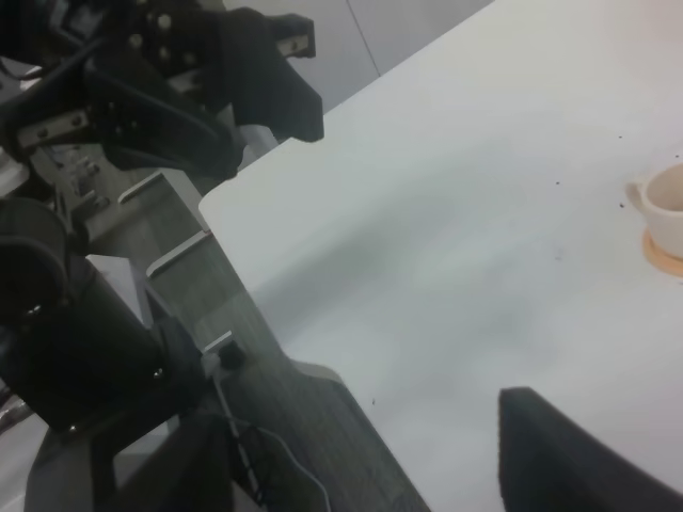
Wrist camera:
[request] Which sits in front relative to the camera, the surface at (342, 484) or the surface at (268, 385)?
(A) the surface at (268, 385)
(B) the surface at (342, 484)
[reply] (B)
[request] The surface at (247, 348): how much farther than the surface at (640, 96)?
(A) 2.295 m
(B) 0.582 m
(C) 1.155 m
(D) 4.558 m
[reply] (C)
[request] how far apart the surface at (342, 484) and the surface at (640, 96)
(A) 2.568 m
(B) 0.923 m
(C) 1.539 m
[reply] (B)
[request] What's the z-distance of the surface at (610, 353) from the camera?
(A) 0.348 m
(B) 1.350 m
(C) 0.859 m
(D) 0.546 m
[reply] (A)
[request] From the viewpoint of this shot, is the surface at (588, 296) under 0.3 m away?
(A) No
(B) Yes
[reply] (A)
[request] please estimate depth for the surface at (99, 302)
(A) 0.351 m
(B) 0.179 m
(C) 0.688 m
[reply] (A)
